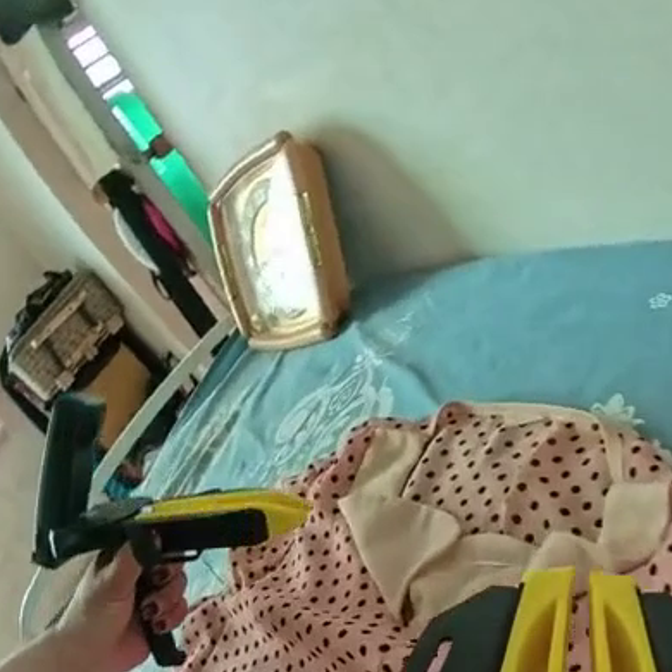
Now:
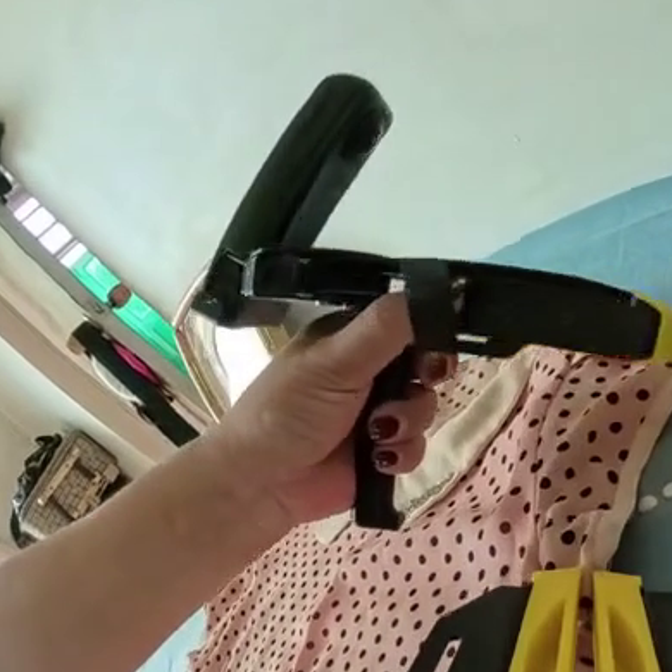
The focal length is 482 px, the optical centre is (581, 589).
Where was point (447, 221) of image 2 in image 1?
[579, 182]
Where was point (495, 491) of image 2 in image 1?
out of view
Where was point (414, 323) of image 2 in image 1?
moved
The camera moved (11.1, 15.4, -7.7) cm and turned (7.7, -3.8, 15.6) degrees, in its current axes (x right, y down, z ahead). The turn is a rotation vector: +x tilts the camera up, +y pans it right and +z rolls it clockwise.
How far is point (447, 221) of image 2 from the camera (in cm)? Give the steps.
In image 1: (579, 182)
Lens distortion: too large to triangulate
Estimated depth ≈ 58.8 cm
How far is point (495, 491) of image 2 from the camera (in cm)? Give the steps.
In image 1: out of view, so can't triangulate
Estimated depth ≈ 30.6 cm
